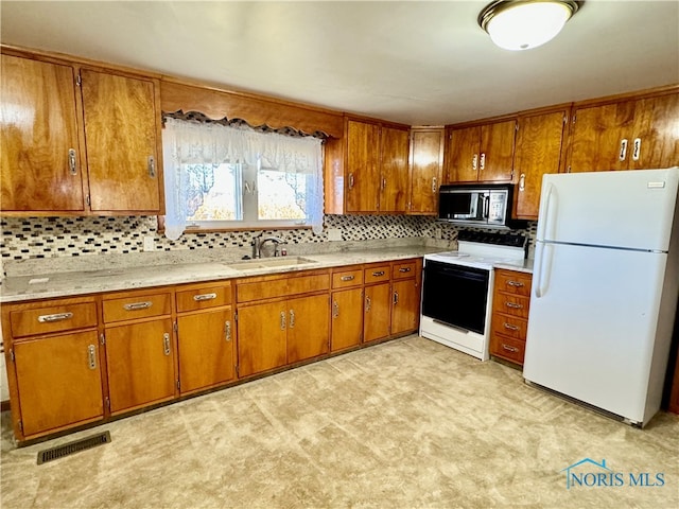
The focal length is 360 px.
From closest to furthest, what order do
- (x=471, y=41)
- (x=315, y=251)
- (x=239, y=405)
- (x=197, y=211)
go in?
(x=471, y=41)
(x=239, y=405)
(x=197, y=211)
(x=315, y=251)

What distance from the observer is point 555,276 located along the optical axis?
8.57 ft

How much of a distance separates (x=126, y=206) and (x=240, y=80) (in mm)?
1148

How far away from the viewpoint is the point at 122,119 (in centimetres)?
233

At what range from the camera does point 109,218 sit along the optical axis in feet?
8.53

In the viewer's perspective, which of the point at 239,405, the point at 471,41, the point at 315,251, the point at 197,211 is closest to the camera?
the point at 471,41

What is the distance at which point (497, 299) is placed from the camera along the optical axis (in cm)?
323

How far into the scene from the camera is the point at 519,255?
3.52m

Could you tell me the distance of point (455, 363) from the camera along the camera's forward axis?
3.26 m

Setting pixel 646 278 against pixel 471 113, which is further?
pixel 471 113

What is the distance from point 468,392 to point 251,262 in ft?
6.67

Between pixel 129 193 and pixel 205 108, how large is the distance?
811mm

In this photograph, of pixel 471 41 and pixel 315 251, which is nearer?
pixel 471 41

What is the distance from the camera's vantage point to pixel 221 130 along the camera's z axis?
9.68ft

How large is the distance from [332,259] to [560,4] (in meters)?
2.36

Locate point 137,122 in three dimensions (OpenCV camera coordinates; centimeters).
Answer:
(-133, -87, 237)

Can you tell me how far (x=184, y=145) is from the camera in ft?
9.21

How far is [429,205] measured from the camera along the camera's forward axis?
13.2 ft

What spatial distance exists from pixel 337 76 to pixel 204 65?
843 millimetres

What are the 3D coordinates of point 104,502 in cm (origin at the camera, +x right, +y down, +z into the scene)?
(-109, 115, 168)

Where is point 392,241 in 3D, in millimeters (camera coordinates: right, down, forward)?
(631, -159, 4352)

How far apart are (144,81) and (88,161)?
0.64m

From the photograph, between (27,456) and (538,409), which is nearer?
(27,456)
